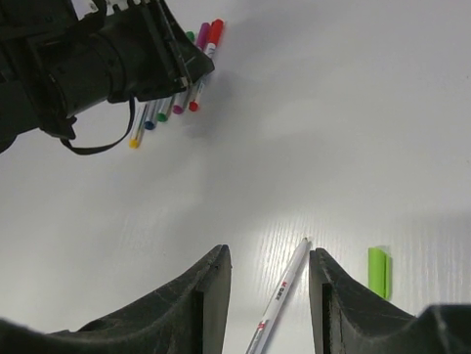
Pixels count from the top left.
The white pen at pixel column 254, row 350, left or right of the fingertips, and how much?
left 2.0 centimeters
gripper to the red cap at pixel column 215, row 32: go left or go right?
left
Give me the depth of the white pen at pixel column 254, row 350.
roughly 29.4 centimeters
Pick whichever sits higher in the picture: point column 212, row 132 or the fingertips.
point column 212, row 132
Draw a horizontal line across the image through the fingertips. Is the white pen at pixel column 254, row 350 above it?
no
